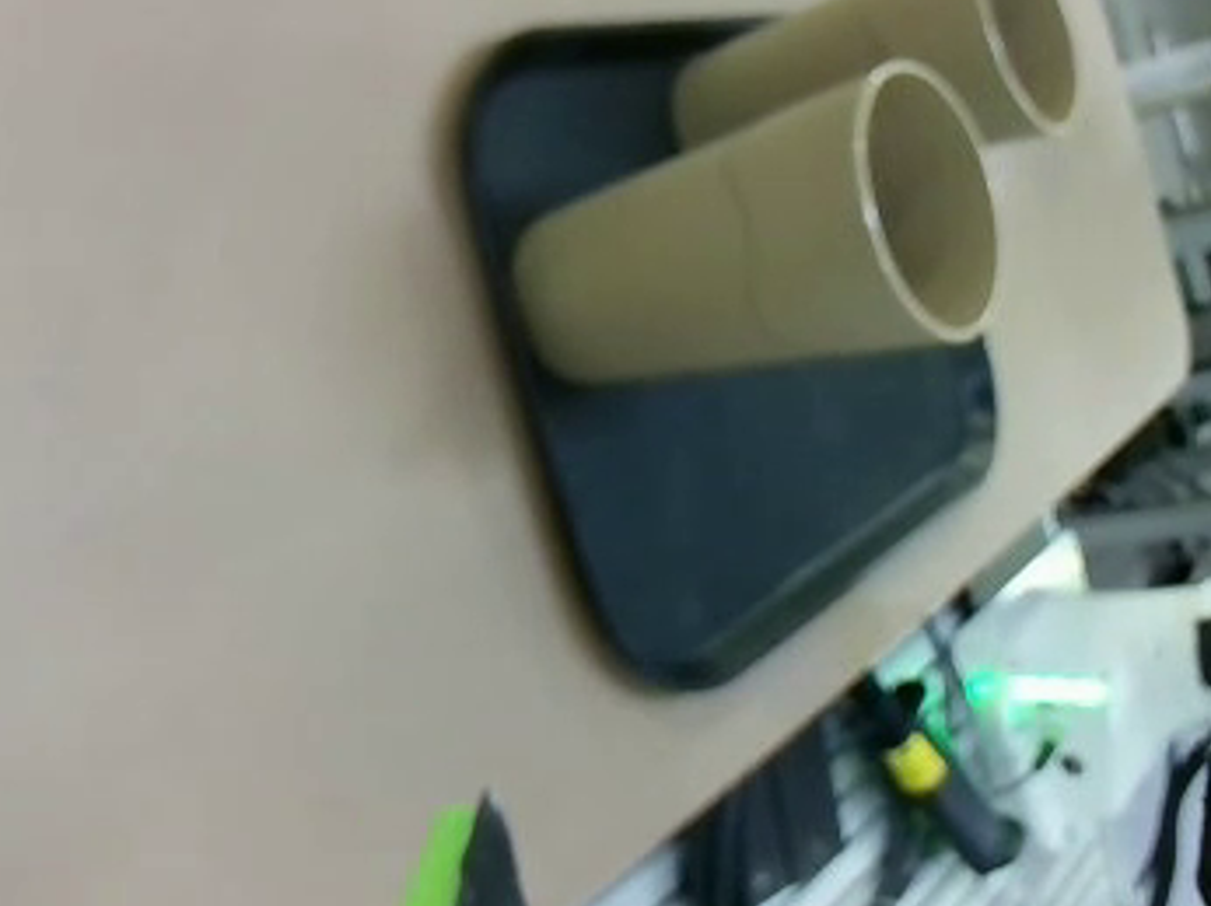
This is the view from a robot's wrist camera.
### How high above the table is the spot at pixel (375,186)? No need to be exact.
approximately 0.00 m

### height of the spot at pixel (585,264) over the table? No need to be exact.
approximately 0.04 m

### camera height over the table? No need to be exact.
approximately 0.33 m

